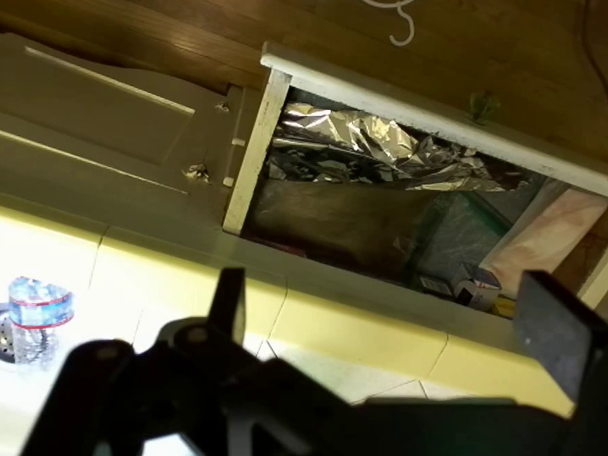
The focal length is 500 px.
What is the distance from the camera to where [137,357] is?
0.362 feet

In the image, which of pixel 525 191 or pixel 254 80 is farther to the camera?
pixel 254 80

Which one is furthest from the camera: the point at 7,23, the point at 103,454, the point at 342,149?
the point at 7,23

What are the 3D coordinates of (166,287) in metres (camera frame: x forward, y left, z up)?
(0.409, 0.113, -0.049)

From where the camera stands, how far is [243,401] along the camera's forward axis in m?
0.089

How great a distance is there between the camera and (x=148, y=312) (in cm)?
42.3

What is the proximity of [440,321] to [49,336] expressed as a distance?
453 mm

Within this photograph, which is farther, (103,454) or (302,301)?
(302,301)

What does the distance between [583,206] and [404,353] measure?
0.300 m

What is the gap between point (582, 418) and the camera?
84 millimetres

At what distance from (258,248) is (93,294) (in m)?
0.158

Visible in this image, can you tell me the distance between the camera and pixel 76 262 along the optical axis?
15.49 inches

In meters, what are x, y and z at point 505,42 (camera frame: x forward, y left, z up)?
(1.200, -0.467, 0.431)

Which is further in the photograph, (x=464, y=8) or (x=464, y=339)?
(x=464, y=8)

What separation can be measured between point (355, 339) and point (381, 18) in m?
0.919

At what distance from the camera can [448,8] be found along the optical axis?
116.1cm

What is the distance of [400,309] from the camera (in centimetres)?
47.8

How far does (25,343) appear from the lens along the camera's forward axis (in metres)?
0.601

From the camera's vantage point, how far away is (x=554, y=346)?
0.139 meters

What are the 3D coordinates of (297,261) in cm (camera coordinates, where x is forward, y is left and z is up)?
(50.0, 0.7, -3.4)

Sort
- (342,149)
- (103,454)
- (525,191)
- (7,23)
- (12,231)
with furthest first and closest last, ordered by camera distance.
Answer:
(7,23) → (525,191) → (342,149) → (12,231) → (103,454)

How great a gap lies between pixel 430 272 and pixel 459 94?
0.728 meters

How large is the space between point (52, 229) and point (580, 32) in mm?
1254
